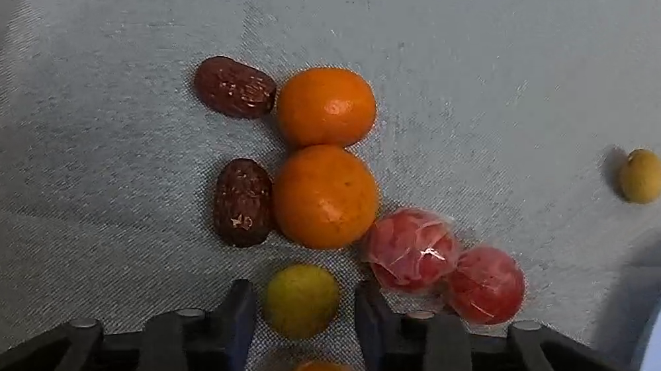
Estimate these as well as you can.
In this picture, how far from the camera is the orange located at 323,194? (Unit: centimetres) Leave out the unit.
16.8

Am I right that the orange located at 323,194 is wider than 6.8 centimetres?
no

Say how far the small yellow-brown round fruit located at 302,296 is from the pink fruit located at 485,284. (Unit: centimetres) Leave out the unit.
6.8

